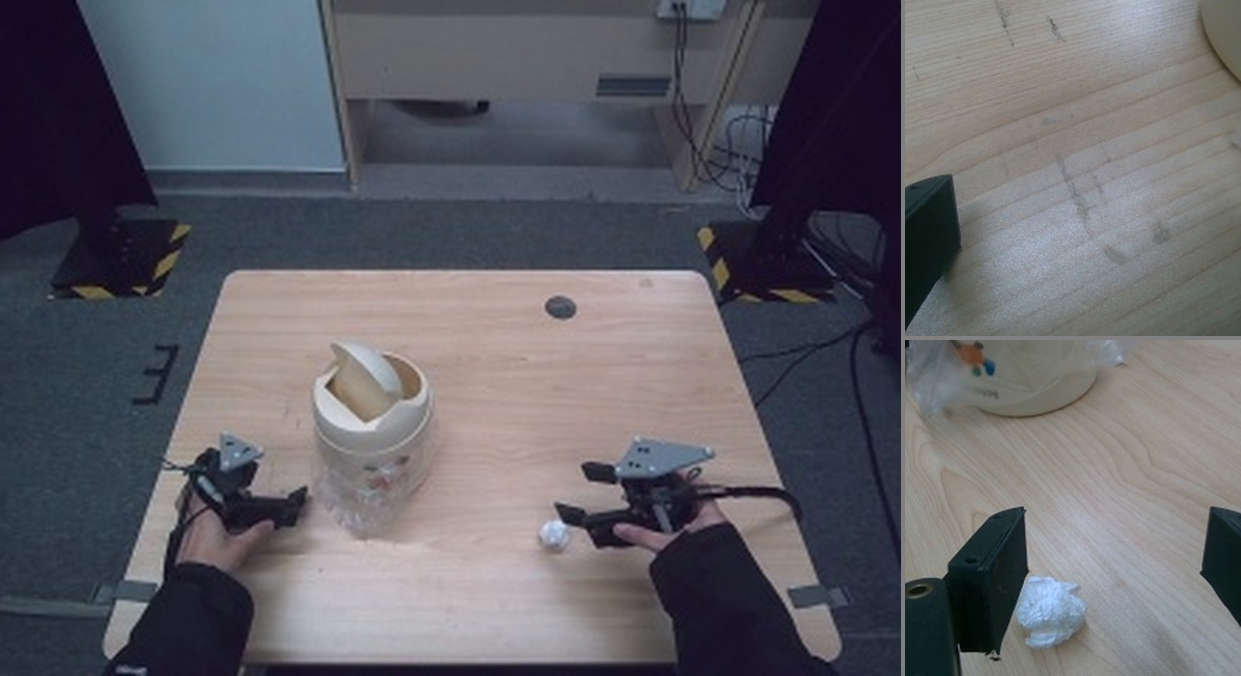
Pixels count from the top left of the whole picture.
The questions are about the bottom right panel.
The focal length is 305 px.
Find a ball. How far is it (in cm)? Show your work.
Pixel: (1049, 610)
Opposite edges: (1047, 647), (1054, 578)
Apparent size = √((1054 - 1047)² + (647 - 578)²) = 69 px
Physical size ≈ 3.1 cm
Distance from the camera = focal length · physical size / apparent size = 305 · 3.1 / 69 = 13.7 cm
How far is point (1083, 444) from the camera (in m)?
0.237
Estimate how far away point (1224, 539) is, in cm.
8.8
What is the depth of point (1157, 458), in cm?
22.1
